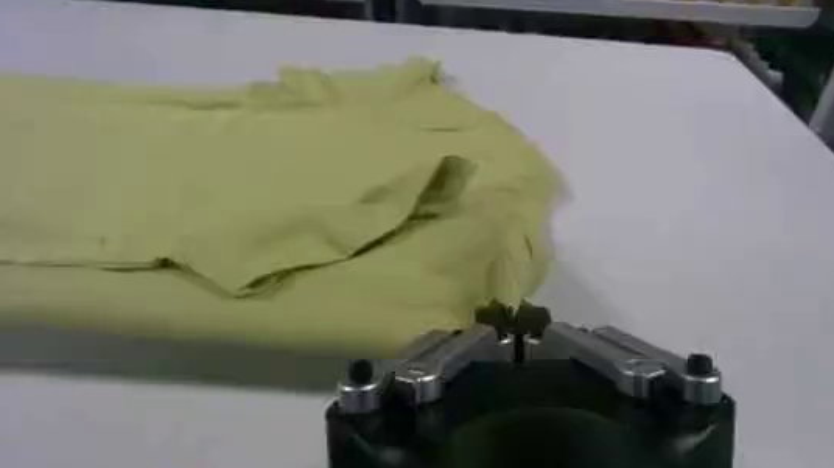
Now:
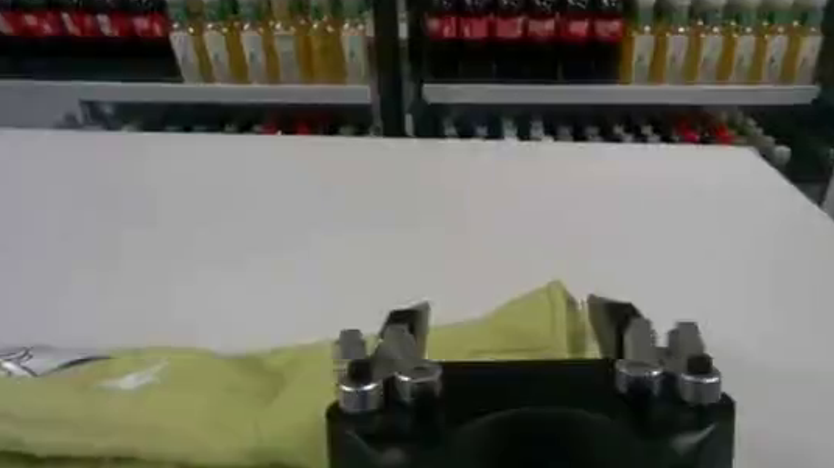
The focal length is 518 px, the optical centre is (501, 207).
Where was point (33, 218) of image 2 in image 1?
[21, 70]
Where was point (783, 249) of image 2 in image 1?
[743, 139]
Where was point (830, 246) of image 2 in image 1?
[788, 139]
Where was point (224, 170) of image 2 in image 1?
[211, 41]
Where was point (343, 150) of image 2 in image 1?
[329, 31]
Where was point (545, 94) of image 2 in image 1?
[540, 0]
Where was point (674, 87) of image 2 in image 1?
[672, 2]
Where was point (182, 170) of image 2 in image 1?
[169, 39]
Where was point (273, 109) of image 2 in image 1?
[261, 0]
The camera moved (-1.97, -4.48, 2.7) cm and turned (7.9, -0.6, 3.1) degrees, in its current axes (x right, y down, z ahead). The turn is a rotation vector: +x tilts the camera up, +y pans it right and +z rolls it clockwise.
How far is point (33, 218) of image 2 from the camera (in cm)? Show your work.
Same point in image 1: (21, 70)
Lens distortion: small
With the camera's turn undone = (21, 70) rotated by (-7.9, 0.6, -3.1) degrees = (37, 170)
Parallax in y = 170 − 218 = -48 px
Pixels from centre = 170 − 207 = -37 px
Depth = (focal length × move down − pixels from centre × move ahead) ÷ parallax = (518 × (-4.48) − (-37) × 2.7) ÷ (-48) = (-2320.64 − (-99.9)) ÷ (-48) = -2220.74 ÷ (-48) = 46.3 cm
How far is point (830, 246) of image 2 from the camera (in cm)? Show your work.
Same point in image 1: (788, 139)
Lens distortion: small
With the camera's turn undone = (788, 139) rotated by (-7.9, 0.6, -3.1) degrees = (790, 195)
Parallax in y = 195 − 246 = -51 px
Pixels from centre = 195 − 207 = -12 px
Depth = (focal length × move down − pixels from centre × move ahead) ÷ parallax = (518 × (-4.48) − (-12) × 2.7) ÷ (-51) = (-2320.64 − (-32.4)) ÷ (-51) = -2288.24 ÷ (-51) = 44.9 cm
